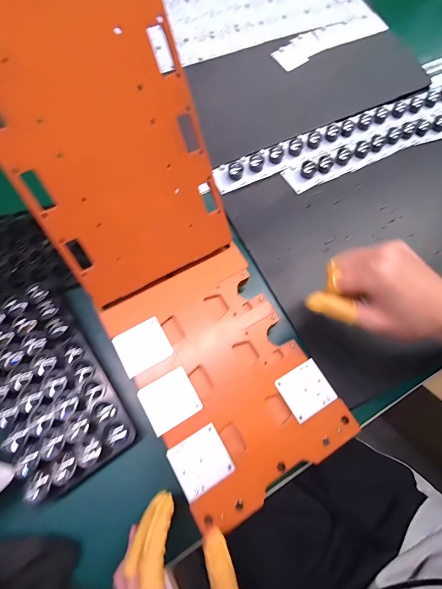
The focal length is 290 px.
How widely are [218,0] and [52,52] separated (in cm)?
45.5

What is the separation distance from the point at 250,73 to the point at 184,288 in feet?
1.372

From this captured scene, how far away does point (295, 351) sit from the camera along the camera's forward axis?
11.75 inches

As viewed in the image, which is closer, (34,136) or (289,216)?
(34,136)

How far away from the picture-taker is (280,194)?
15.87 inches

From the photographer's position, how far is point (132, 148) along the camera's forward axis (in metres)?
0.248

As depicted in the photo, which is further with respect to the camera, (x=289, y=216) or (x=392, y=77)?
(x=392, y=77)

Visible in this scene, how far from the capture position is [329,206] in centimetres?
40.5

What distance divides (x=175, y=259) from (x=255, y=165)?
20.3 cm

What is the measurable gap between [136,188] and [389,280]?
0.236 meters

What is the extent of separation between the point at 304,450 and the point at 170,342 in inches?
6.46

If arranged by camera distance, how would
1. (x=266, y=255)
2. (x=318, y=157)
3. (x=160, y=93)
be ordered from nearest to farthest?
(x=160, y=93) < (x=266, y=255) < (x=318, y=157)

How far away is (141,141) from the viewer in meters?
0.249

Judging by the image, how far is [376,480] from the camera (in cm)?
44.0

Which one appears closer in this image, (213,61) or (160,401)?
(160,401)

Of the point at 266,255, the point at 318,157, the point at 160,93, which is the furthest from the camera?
the point at 318,157

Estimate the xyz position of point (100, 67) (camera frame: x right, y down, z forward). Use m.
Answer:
(-0.090, -0.170, 0.213)

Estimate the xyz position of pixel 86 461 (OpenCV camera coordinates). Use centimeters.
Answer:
(-11.9, 14.9, 25.5)

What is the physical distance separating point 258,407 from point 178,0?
63.4cm

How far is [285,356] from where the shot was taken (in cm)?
29.7

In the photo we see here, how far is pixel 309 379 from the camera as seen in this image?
11.36 inches

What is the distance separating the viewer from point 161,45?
44.2 centimetres

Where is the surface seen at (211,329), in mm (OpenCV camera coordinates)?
(-10, 38, 304)
